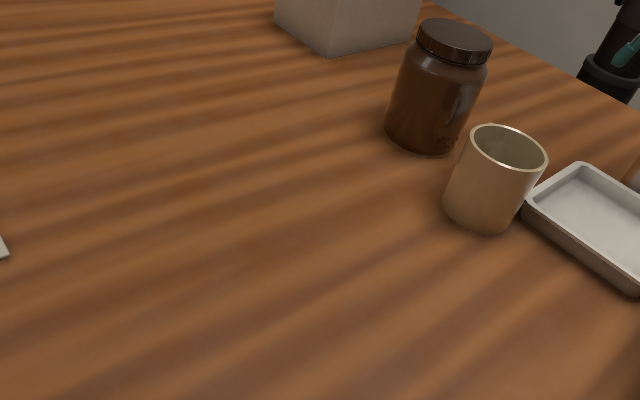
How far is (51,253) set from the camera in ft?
1.338

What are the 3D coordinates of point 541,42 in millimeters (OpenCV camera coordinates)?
(1364, -970, 3076)

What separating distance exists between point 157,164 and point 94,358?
0.221 meters

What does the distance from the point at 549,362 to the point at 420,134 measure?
0.938 ft

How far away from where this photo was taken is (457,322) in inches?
17.08

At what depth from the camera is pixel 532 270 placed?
50.1cm

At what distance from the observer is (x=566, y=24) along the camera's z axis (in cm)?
293.4

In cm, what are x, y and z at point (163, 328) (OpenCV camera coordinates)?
(-11.8, 9.7, 37.7)

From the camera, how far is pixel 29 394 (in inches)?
12.74

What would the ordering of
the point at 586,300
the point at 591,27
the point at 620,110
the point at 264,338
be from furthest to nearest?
the point at 591,27, the point at 620,110, the point at 586,300, the point at 264,338

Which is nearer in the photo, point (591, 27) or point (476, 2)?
point (591, 27)

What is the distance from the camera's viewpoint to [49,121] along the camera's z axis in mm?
533

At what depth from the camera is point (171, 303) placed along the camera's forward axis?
0.394 m

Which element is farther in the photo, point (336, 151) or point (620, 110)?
point (620, 110)

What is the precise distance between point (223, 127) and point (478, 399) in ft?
1.279

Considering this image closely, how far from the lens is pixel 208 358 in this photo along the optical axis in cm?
36.5

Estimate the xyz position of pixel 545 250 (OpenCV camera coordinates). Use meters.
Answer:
(0.238, 0.053, 0.528)

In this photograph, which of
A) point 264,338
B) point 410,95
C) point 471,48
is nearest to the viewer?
point 264,338

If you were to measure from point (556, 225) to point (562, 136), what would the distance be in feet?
0.851

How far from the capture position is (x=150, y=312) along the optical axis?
385mm

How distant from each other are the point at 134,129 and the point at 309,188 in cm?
20.5

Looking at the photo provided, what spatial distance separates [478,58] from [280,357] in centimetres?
37.7

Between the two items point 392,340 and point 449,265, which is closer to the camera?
point 392,340
